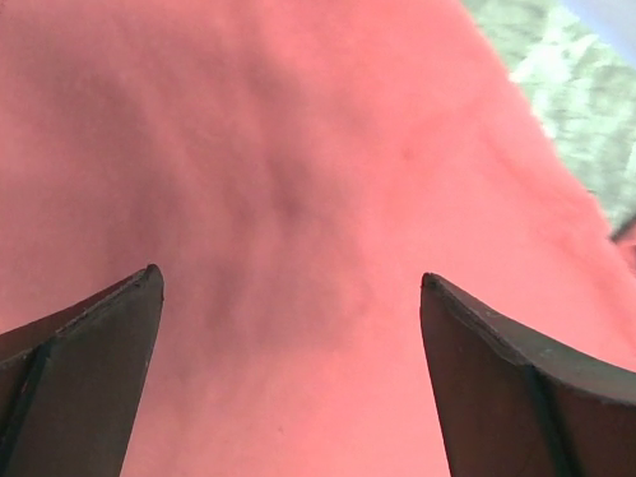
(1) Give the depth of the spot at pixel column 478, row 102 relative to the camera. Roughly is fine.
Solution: In camera coordinates, the spot at pixel column 478, row 102 has a depth of 26 centimetres.
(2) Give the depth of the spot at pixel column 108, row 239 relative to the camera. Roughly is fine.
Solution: In camera coordinates, the spot at pixel column 108, row 239 has a depth of 19 centimetres.
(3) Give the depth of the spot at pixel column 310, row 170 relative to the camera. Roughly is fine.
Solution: In camera coordinates, the spot at pixel column 310, row 170 has a depth of 22 centimetres.
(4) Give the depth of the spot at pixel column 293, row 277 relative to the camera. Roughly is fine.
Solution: In camera coordinates, the spot at pixel column 293, row 277 has a depth of 23 centimetres.
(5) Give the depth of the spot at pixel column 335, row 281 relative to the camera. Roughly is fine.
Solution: In camera coordinates, the spot at pixel column 335, row 281 has a depth of 24 centimetres.
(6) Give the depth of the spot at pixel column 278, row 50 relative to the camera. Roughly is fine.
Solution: In camera coordinates, the spot at pixel column 278, row 50 has a depth of 20 centimetres.
